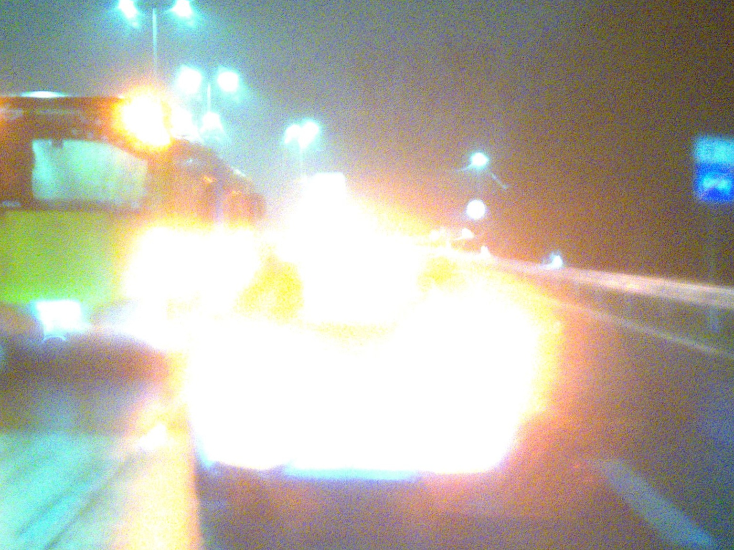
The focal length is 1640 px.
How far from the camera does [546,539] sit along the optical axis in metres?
8.56

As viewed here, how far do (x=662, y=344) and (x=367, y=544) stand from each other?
20427 millimetres

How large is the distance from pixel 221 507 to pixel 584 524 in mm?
2067

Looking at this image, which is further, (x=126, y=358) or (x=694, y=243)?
(x=694, y=243)

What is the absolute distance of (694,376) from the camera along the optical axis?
27.9m

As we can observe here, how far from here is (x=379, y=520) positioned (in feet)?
27.4

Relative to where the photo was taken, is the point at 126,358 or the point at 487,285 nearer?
the point at 487,285

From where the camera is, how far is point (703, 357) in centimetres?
2794

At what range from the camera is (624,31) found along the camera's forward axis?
41.2 m

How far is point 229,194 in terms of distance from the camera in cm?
2528

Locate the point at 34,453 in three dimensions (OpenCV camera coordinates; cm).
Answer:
(-363, 194, 1791)

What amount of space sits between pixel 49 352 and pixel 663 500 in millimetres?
9732

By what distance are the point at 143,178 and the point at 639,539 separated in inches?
412

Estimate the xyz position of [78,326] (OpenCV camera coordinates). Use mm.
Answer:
(-3172, 556, 17963)

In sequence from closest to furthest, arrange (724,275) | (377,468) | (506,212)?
(377,468) → (724,275) → (506,212)

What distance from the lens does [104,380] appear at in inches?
704

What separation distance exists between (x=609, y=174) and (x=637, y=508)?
61.5 feet

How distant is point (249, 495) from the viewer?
26.8 feet

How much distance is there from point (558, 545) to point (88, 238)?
1057cm

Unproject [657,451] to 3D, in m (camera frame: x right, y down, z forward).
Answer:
(2.18, 1.31, 12.25)

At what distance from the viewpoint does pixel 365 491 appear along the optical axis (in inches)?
324

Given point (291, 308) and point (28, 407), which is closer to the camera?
point (291, 308)

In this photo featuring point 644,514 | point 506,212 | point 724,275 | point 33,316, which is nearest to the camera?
point 644,514
